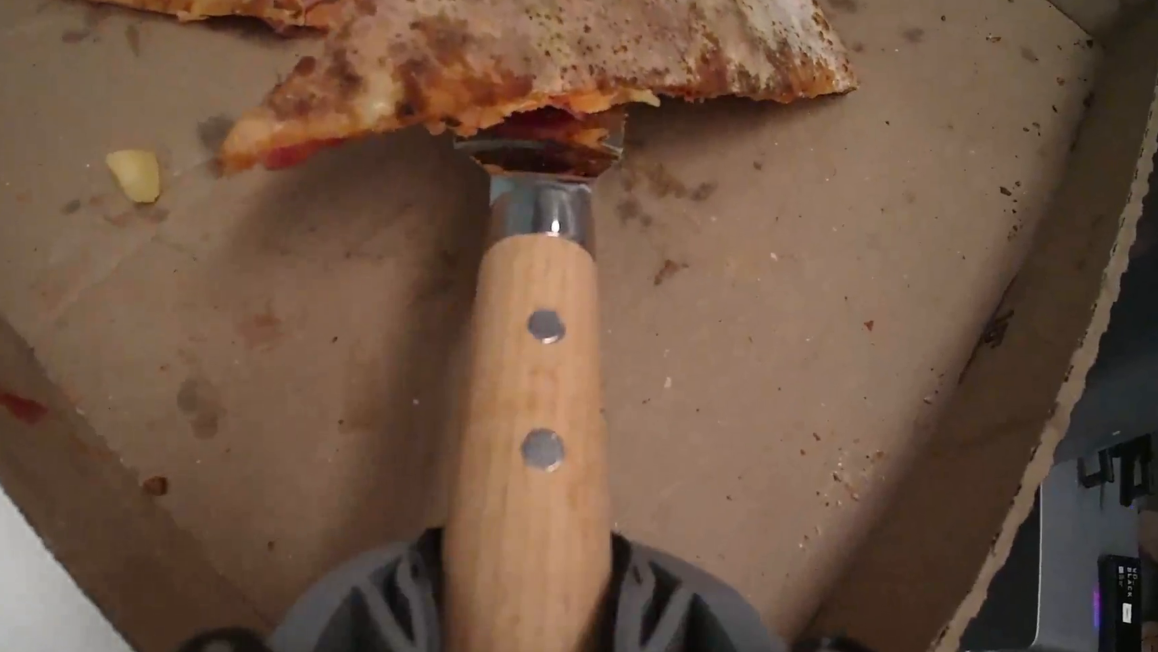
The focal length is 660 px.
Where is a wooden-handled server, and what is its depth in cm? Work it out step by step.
Pixel: (531, 520)
Edges: (456, 471), (607, 475)
Size in pixels = sqrt((607 - 456)^2 + (475 - 471)^2) = 151 px
Physical size ≈ 2.6 cm
Depth = focal length * physical size / size in pixels = 660 * 2.6 / 151 = 11.4 cm
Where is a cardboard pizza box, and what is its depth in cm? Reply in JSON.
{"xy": [855, 292], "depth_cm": 19.9}
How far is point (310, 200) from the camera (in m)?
0.192
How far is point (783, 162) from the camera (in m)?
0.215
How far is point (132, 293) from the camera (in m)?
0.176
